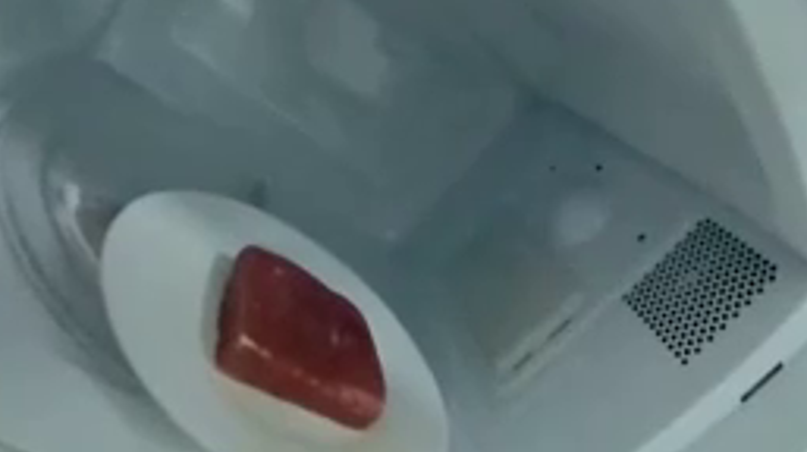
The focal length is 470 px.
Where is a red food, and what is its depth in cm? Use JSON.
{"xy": [296, 343], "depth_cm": 14.9}
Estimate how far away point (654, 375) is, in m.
0.173
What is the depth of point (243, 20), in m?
0.286
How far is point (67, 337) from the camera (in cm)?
12.2
